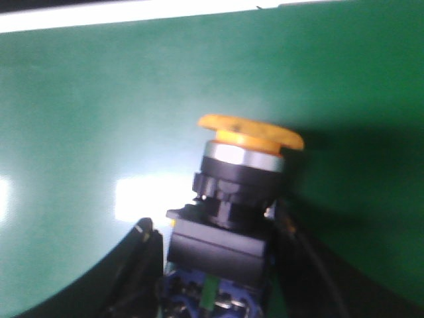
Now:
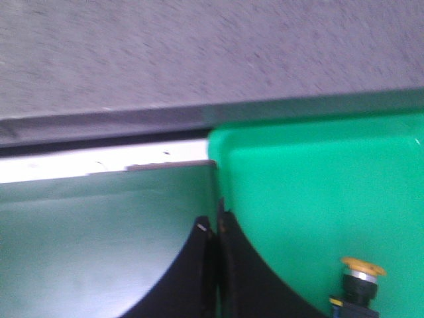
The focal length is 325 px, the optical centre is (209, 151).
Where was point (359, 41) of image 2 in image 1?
out of view
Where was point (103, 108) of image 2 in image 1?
out of view
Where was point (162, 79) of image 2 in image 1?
out of view
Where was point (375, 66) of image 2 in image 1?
out of view
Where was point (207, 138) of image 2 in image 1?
out of view
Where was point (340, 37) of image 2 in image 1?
out of view
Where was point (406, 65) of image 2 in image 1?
out of view
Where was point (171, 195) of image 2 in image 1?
out of view
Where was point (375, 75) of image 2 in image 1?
out of view
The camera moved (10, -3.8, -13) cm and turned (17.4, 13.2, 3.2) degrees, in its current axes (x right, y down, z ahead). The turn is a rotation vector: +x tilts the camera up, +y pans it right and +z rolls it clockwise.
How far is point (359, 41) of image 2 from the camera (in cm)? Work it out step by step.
Match in image 1: out of view, so can't triangulate
Depth ~ 30.7 cm
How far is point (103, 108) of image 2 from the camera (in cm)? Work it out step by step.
Match in image 1: out of view, so can't triangulate
Depth ~ 28.0 cm
